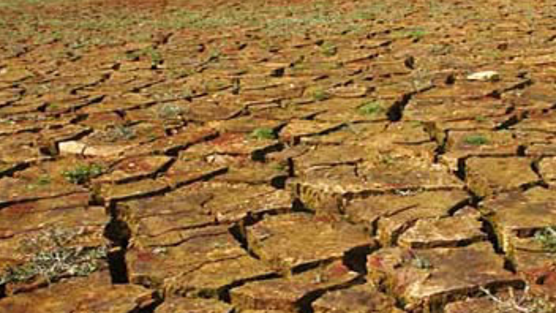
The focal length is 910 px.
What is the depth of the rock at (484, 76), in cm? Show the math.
Opposite edges: (466, 76), (498, 76)
Actual size ≈ 20.7 cm
Apparent size = 498 - 466 = 32 px
Distance = focal length · actual size / apparent size = 910 · 20.7 / 32 = 588.7 cm
